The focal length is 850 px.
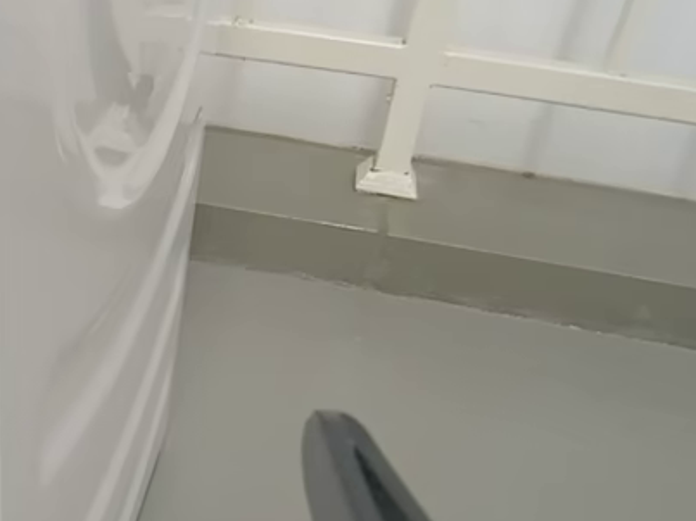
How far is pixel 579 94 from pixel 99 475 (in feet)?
2.822

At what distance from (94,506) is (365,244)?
2.182 ft

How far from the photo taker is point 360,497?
0.092 metres

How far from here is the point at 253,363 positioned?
87.8cm

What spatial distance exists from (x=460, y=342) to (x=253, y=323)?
0.754 ft

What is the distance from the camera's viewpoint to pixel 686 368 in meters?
1.049

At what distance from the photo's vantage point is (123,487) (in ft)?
1.704

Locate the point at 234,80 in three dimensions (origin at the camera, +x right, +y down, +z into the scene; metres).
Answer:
(-0.155, -0.244, 1.183)

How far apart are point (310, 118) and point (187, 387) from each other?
0.523 meters

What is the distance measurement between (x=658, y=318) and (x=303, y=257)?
1.316ft

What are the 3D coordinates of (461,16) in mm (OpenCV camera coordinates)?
(129, -296, 1158)

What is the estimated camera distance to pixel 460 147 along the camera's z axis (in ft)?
4.223

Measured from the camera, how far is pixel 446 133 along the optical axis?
1280 millimetres

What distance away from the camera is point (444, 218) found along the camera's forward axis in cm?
111.7

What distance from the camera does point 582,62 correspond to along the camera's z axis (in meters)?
1.181

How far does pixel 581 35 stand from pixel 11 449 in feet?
3.443

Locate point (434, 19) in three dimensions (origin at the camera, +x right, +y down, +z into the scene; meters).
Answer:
(0.091, -0.276, 1.086)

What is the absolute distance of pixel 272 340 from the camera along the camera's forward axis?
3.028ft
